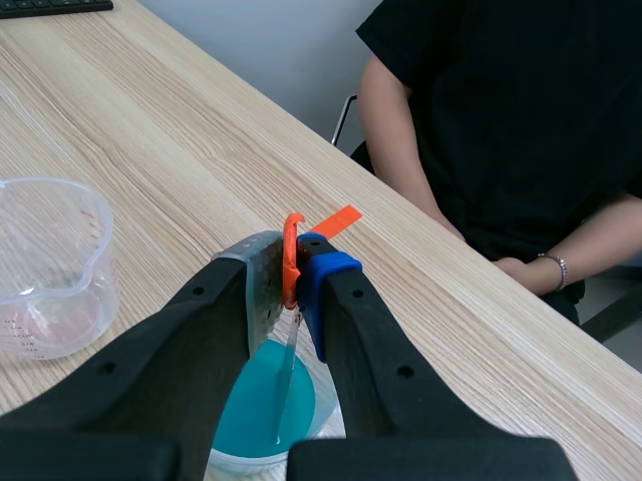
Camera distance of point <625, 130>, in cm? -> 50.7
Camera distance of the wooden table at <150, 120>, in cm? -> 43.3
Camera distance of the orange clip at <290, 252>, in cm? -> 11.8
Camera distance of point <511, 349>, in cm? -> 34.4
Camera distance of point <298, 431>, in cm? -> 23.1
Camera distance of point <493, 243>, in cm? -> 57.9
